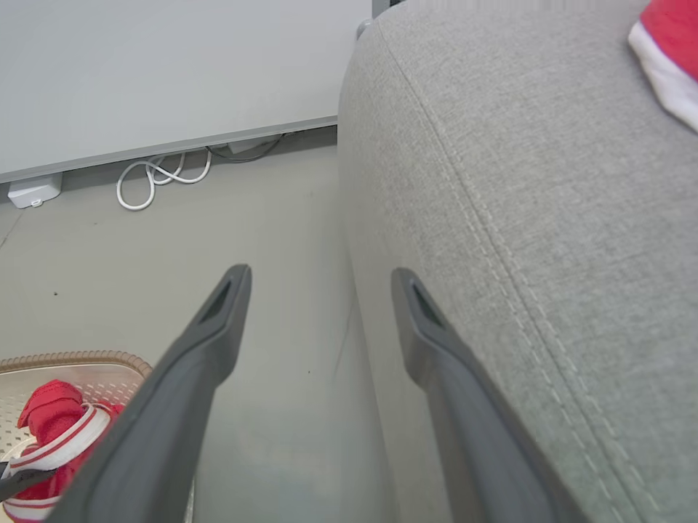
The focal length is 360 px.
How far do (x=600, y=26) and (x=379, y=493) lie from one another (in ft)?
1.427

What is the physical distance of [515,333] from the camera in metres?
0.130

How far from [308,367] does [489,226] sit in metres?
0.361

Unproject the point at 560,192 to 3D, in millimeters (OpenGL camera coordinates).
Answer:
(84, 28, -146)

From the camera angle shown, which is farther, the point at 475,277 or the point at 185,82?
the point at 185,82

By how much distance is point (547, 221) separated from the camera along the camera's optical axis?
5.58 inches

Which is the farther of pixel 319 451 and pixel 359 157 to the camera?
pixel 319 451

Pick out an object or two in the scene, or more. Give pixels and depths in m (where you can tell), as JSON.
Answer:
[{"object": "small box", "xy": [34, 192], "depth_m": 0.671}, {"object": "white cable", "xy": [160, 178]}]

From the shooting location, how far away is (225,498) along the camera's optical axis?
1.214 feet

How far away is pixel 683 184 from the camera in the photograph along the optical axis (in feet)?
0.437

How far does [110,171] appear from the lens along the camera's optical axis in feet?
2.429

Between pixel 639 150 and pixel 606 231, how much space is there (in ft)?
0.149

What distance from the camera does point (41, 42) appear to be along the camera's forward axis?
1.594 ft

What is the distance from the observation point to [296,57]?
1.966 ft

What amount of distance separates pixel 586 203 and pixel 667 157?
0.128 feet

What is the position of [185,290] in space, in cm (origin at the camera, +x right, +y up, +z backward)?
(-25.9, -4.6, -54.0)

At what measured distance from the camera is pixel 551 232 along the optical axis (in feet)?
0.455

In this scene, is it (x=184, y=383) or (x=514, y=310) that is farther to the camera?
(x=514, y=310)
